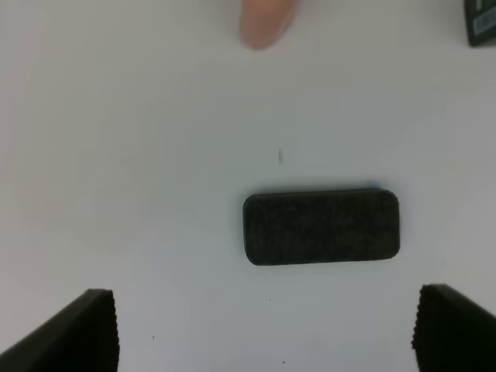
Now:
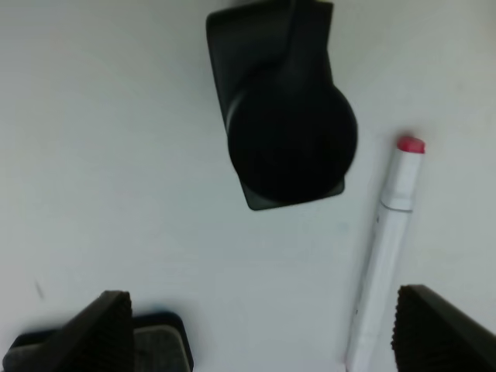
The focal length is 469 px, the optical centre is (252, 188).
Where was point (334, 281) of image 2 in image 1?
out of view
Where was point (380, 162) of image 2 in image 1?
out of view
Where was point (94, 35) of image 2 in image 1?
out of view
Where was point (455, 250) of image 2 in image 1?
out of view
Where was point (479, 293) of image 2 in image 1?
out of view
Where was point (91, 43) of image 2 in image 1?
out of view
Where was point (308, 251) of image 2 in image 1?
out of view
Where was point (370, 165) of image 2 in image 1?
out of view
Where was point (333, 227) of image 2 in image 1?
out of view
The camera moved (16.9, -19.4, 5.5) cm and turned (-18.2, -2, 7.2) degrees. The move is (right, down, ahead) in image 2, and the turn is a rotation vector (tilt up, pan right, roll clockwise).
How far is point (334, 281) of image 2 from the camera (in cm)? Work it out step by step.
Same point in image 1: out of view, so can't triangulate
Depth by eye ≈ 28.3 cm
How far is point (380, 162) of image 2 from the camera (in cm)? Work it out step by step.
Same point in image 1: out of view, so can't triangulate
Depth by eye ≈ 23.8 cm
